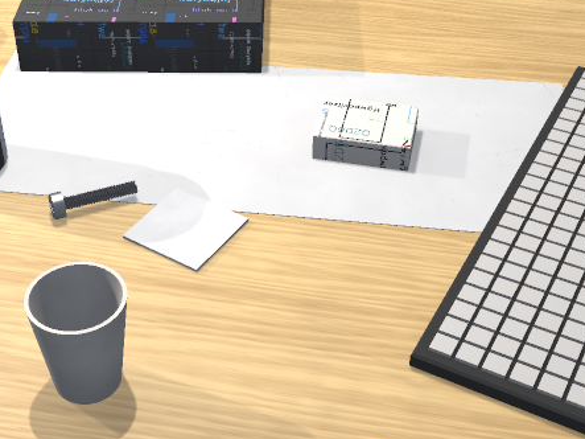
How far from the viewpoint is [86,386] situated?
2.253 feet

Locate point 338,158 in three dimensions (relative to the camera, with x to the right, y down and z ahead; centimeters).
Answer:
(4.1, -5.5, 91.9)

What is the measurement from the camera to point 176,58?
1022 millimetres

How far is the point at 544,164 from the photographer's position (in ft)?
2.952

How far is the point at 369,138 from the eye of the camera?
90.7cm

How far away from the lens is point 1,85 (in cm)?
101.1

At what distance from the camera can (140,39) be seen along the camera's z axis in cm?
100.7

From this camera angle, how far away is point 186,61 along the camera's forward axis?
3.361 feet

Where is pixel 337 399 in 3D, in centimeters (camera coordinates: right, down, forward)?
(3.0, 12.5, 71.5)

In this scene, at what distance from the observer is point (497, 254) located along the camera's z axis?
80.9 cm

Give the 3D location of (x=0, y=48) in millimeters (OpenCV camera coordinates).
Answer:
(-315, -185, 1068)

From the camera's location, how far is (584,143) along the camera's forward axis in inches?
36.36
